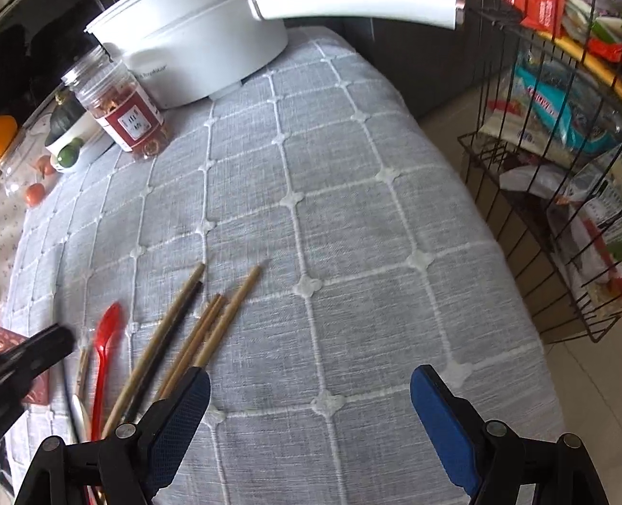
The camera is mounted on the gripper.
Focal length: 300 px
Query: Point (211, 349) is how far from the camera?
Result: 171 millimetres.
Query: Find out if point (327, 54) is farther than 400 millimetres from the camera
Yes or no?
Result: No.
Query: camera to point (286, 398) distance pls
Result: 149 millimetres.
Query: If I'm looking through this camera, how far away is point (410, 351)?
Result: 146 millimetres.
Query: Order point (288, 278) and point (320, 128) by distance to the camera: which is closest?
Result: Point (288, 278).
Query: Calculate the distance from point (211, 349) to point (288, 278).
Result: 66 millimetres.
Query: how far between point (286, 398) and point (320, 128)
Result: 210 millimetres.
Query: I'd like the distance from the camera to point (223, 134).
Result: 271 millimetres.
